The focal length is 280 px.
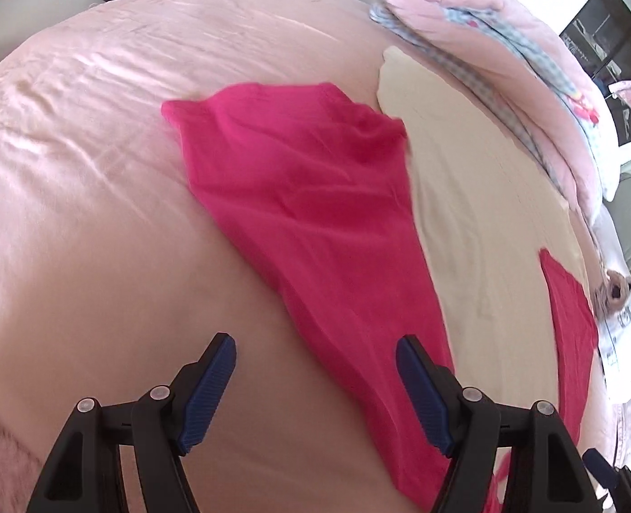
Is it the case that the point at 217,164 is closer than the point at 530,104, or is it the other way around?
the point at 217,164

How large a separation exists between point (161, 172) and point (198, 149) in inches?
1.12

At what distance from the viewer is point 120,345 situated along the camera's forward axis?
0.108 metres

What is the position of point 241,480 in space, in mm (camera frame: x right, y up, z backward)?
(-35, -104, -96)

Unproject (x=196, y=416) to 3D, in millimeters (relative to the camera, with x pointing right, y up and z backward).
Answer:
(-34, -45, -64)

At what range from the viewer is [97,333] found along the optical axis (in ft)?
0.348

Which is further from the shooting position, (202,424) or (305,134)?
(305,134)

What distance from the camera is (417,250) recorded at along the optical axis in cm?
18.2

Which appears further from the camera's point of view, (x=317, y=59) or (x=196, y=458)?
(x=317, y=59)

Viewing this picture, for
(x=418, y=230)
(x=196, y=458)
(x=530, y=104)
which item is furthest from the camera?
(x=530, y=104)

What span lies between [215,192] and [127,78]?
0.586 ft

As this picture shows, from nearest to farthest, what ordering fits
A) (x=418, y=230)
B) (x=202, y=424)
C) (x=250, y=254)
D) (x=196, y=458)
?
(x=202, y=424), (x=196, y=458), (x=250, y=254), (x=418, y=230)

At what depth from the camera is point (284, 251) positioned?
0.142m

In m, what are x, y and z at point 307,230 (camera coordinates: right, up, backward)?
(-0.005, 0.014, -0.153)

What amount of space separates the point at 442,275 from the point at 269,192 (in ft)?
0.439

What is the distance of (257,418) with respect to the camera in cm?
11.4

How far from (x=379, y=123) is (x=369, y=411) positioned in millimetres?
231

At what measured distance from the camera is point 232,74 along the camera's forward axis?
0.211 m

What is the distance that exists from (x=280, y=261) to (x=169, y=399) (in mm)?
88

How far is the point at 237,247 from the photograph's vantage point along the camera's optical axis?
0.468ft

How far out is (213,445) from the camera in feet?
0.332

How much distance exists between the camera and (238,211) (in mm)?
146

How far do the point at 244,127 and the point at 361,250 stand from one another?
0.116 meters
